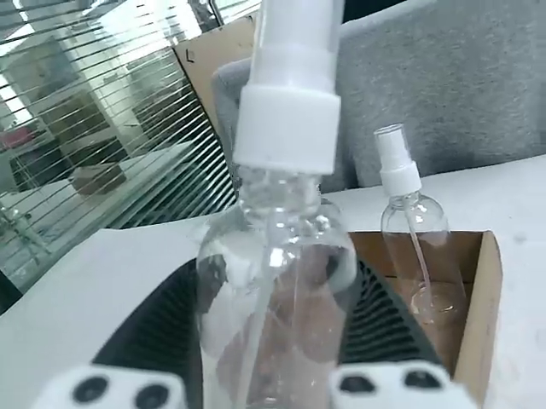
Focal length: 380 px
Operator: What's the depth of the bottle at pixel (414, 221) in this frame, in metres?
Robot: About 0.242 m from the camera.
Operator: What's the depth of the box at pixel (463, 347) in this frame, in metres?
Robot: About 0.205 m from the camera.
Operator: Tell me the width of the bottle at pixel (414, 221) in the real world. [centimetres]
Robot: Probably around 4.1 cm.
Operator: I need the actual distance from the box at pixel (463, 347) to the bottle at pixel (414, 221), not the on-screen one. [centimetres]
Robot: ~7.6 cm
